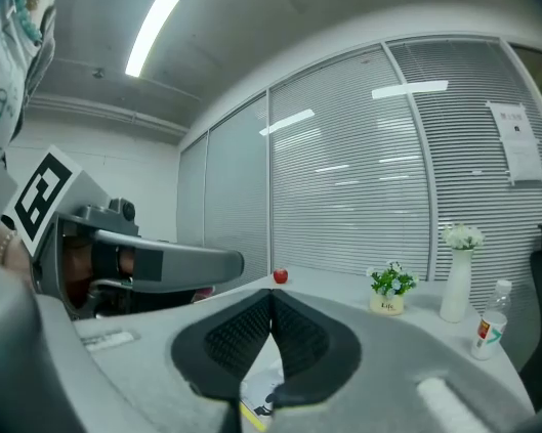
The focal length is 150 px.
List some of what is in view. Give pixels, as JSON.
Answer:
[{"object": "book", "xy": [261, 400]}]

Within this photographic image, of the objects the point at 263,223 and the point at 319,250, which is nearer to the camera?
the point at 319,250

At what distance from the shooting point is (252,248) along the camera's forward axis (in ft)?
4.669

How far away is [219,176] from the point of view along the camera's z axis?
1.799 meters

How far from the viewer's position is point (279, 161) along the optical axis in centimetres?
126.0

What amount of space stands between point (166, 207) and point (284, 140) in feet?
8.510

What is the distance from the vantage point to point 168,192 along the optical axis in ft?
8.820

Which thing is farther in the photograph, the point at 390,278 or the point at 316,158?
the point at 316,158

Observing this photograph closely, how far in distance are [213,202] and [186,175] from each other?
1.122 metres

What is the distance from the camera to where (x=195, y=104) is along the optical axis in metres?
2.526

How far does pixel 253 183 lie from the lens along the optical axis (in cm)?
143.7

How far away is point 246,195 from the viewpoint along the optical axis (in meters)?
1.494

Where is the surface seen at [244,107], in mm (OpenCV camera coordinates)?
(-317, -1279, 1584)

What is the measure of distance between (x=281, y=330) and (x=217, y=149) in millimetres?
2134

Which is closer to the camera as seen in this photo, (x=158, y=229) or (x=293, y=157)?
(x=293, y=157)

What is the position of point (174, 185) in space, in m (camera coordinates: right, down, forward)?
(-1.926, -0.608, 2.775)

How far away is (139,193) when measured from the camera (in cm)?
230.7

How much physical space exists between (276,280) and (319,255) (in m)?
0.383
